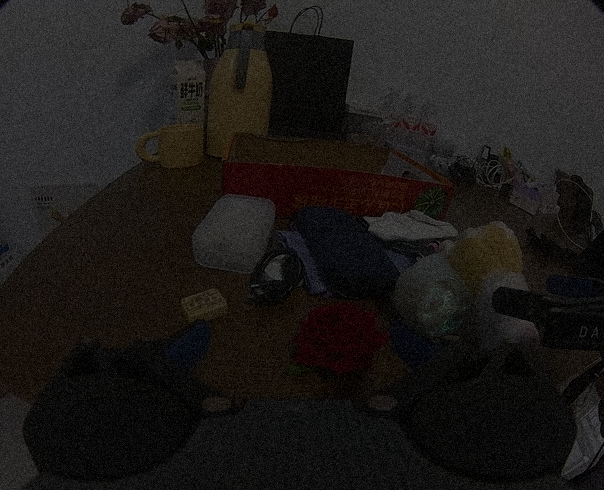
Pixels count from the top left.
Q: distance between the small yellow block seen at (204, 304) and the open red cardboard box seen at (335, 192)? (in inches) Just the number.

8.6

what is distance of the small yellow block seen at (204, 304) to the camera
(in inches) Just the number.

7.7

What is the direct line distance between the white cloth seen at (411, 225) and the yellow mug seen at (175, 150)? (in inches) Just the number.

17.2

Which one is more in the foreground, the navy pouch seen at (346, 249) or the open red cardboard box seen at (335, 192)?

navy pouch

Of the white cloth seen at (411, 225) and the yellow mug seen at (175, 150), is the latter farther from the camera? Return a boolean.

true

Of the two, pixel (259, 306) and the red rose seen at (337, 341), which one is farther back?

pixel (259, 306)

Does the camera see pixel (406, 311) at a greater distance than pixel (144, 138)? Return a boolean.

false

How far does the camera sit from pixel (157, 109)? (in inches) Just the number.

28.4

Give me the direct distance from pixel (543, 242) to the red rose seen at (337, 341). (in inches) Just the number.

19.8

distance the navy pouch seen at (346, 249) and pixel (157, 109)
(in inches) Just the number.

31.5

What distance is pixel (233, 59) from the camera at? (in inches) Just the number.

18.8

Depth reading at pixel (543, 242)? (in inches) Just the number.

15.6

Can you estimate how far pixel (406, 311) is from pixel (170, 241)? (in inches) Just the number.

9.6

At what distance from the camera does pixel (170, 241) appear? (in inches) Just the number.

11.2

